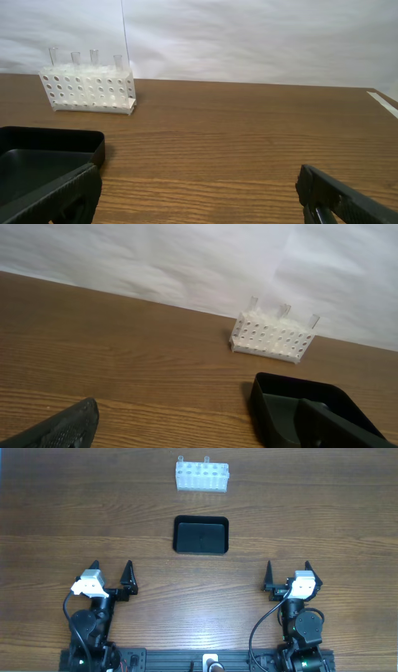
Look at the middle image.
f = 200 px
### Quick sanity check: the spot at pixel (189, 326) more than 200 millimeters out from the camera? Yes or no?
yes

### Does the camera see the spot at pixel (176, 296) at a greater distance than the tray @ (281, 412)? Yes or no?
yes

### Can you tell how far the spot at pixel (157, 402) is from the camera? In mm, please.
In camera coordinates, the spot at pixel (157, 402) has a depth of 309 millimeters.

